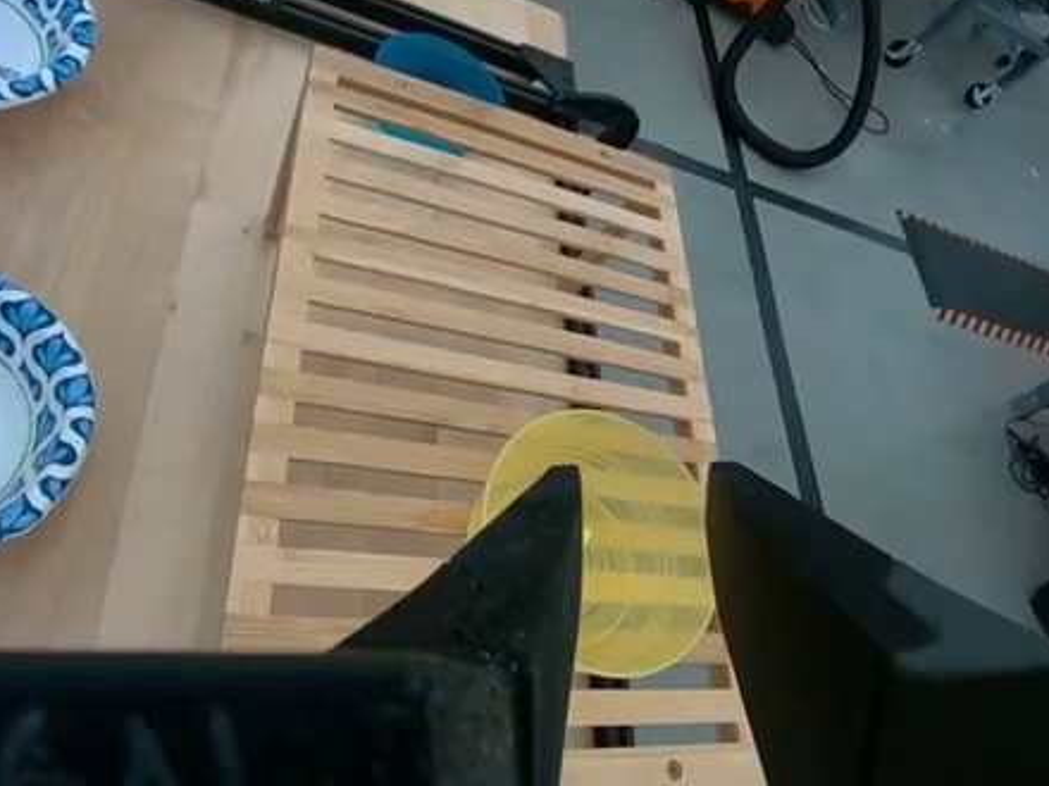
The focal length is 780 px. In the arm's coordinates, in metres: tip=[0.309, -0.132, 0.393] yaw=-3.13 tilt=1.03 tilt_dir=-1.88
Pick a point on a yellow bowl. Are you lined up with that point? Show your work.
Yellow bowl: pixel (644, 608)
Spot straight below the gripper: (232, 776)
Gap right in the image ≈ 0.145 m
Gap up in the image ≈ 0.061 m
Image right, in the arm's axes = (cos(yaw), sin(yaw)) = (cos(-3.13), sin(-3.13)) = (-1.000, -0.012)
Image up, in the arm's axes = (-sin(yaw), cos(yaw)) = (0.012, -1.000)
Move = gap right × image right + gap up × image up = 0.145 × (-1.000, -0.012) + 0.061 × (0.012, -1.000) = (-0.144, -0.063) m
New position = tip + move = (0.309, -0.132) + (-0.144, -0.063) = (0.165, -0.195) m
Distance to move = √((-0.144)² + (-0.063)²) = 0.157 m
Lined up (within 0.02 m)? 0.157 ≥ 0.02, so no
